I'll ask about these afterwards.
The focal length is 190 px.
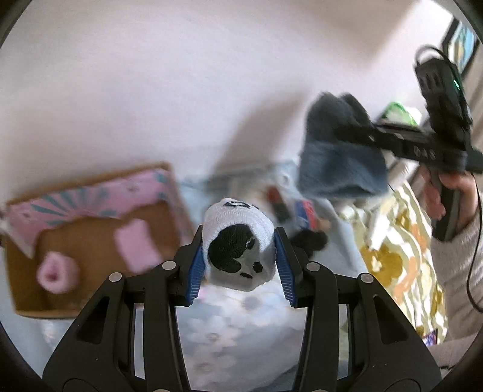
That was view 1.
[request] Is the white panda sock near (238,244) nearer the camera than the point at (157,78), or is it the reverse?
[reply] The white panda sock near (238,244)
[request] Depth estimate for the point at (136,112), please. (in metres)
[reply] 0.201 metres
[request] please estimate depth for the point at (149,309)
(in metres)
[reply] 0.053 metres
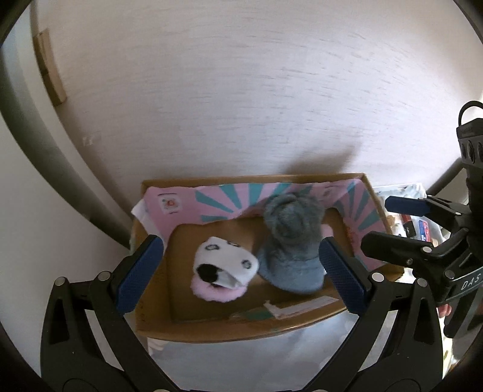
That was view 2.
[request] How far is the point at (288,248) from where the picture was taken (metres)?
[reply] 0.228 metres
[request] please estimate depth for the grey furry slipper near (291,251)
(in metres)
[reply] 0.226 metres
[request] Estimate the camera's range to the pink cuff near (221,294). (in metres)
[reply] 0.205 metres
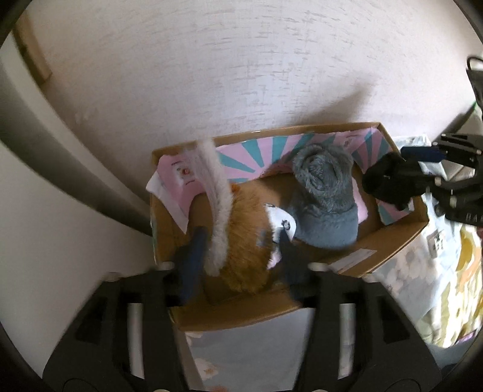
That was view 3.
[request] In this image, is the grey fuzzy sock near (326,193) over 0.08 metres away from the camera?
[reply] Yep
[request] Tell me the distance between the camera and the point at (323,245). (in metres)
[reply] 0.204 metres
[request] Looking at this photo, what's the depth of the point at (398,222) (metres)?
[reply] 0.205 metres
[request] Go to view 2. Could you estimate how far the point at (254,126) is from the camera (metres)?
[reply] 0.239 metres
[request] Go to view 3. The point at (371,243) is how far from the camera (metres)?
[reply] 0.192 metres
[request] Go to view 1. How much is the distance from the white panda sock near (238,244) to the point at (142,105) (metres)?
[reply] 0.217 metres
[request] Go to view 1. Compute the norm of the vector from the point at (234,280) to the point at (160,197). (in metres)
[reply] 0.252 metres
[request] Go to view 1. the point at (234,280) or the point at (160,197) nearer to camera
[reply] The point at (234,280)
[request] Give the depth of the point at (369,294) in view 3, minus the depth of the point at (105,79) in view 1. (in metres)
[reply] -0.089 metres
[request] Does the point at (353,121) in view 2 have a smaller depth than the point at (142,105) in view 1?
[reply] Nope
